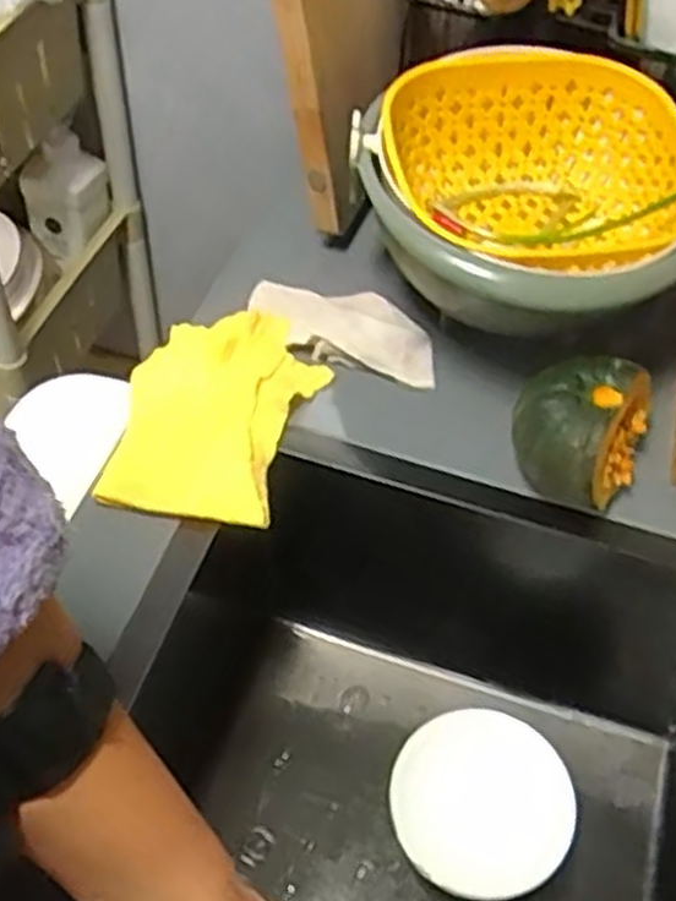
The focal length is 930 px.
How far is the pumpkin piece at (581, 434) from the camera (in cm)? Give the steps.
Opposite edges: (584, 356), (584, 509)
Physical size ≈ 9.9 cm
Size in pixels = 509 − 356 = 153 px
Distance from the camera = focal length × physical size ÷ size in pixels = 930 × 9.9 ÷ 153 = 60.2 cm
